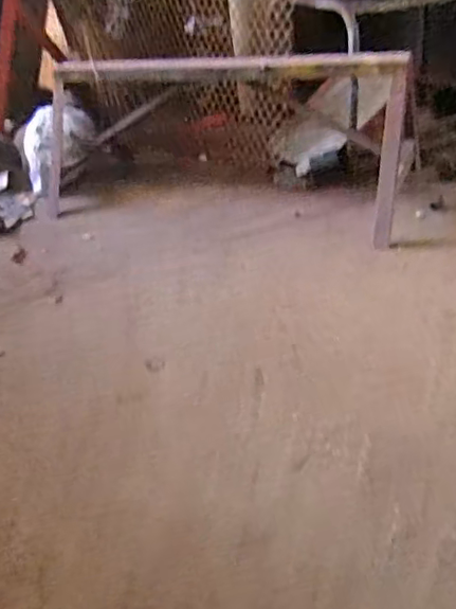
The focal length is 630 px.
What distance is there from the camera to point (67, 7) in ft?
7.46

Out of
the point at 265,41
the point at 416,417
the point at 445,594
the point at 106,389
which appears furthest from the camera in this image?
the point at 265,41

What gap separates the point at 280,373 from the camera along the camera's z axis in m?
1.22

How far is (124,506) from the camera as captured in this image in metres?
0.96

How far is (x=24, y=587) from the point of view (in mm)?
858

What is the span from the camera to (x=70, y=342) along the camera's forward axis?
1.36m

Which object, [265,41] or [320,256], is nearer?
[320,256]

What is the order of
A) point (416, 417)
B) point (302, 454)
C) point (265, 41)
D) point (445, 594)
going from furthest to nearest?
point (265, 41), point (416, 417), point (302, 454), point (445, 594)

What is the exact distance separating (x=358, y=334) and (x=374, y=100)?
873 millimetres

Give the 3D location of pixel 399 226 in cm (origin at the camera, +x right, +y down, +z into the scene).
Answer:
(44.3, -20.4, 162.7)

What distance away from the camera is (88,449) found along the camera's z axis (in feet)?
3.56

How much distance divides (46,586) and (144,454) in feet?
0.83

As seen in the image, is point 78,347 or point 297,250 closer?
point 78,347

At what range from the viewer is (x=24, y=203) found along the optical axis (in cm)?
209.3

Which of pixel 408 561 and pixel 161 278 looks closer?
pixel 408 561

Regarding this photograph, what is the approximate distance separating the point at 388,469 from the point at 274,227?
0.95 meters

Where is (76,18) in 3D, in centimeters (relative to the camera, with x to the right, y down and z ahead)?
(-56.7, -107.0, 229.0)

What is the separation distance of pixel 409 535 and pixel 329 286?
69.9 centimetres

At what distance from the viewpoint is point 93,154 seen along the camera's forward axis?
2095mm

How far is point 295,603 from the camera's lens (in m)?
0.81

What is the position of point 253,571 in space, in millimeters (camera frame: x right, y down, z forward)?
(33, 348, 846)

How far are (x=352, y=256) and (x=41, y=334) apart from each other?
2.535 feet

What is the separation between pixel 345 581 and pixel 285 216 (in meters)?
1.17
